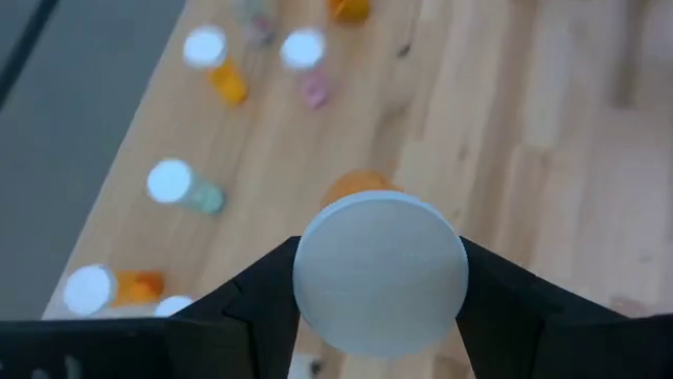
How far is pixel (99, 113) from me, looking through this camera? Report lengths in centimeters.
It's about 127.5 centimeters away.
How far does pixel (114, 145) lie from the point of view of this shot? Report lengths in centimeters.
I'd say 124.2 centimeters.
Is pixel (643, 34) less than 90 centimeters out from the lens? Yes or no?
Yes.
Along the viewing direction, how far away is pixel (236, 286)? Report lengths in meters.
It's roughly 0.071 meters from the lens.
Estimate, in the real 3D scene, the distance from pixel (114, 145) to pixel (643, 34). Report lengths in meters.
I get 1.469 meters.
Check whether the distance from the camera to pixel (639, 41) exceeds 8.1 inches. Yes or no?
Yes.
